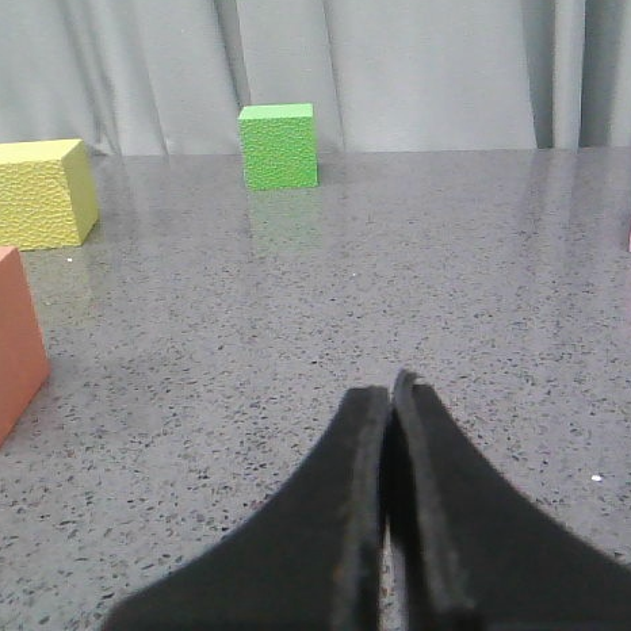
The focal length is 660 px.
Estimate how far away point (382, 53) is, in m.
0.654
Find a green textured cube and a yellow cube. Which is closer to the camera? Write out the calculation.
Green textured cube: pixel (276, 133), depth ~ 54.7 cm
Yellow cube: pixel (30, 190), depth ~ 43.1 cm
Depths: 43.1 < 54.7
Closer to the camera: yellow cube
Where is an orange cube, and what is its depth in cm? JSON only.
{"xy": [0, 359], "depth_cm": 25.9}
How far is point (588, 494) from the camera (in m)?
0.221
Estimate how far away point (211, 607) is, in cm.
5.7
